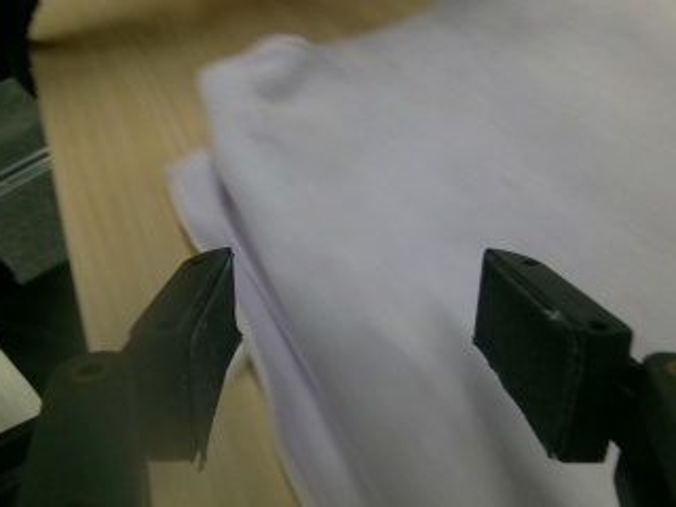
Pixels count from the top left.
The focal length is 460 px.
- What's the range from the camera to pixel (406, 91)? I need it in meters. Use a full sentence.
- Along the camera's viewing axis, pixel (406, 91) is 0.206 m out.
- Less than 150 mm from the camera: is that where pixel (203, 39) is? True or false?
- False
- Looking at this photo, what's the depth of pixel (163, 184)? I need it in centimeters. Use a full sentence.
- Along the camera's viewing axis, pixel (163, 184) is 19.3 cm out.
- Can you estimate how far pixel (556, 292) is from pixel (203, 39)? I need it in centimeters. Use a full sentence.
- Taking depth into account, pixel (203, 39) and pixel (556, 292) are 23.0 cm apart.
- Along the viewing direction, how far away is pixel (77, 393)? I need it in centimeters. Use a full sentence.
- Pixel (77, 393) is at a depth of 6.0 cm.
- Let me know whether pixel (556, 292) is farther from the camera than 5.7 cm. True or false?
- True
